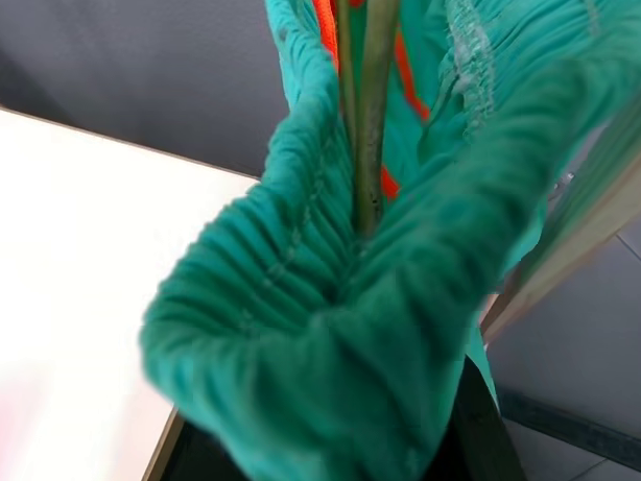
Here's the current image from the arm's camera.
which farther pixel (26, 243) vs pixel (499, 52): Pixel (26, 243).
pixel (483, 239) depth value: 8.2 cm.
pixel (502, 270) z distance from camera: 8.2 cm.
